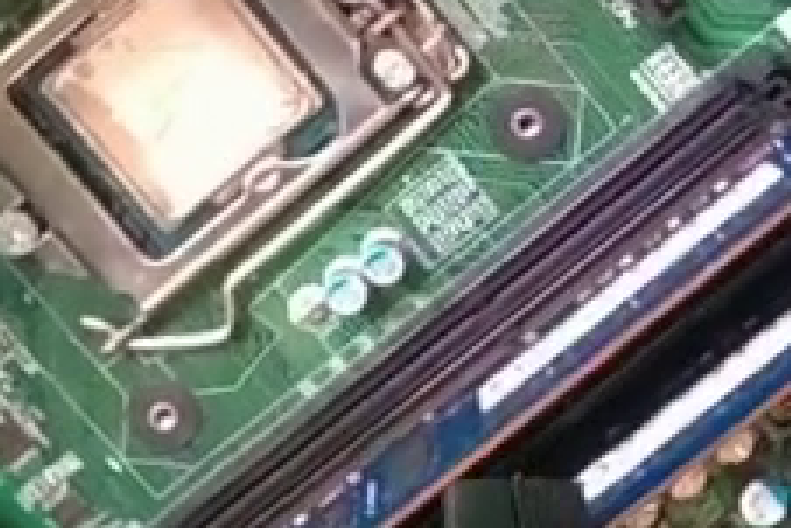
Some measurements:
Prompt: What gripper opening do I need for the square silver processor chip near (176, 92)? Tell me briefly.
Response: Probably around 3.2 cm.

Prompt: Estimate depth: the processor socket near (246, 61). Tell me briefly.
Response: Depth: 21.0 cm.

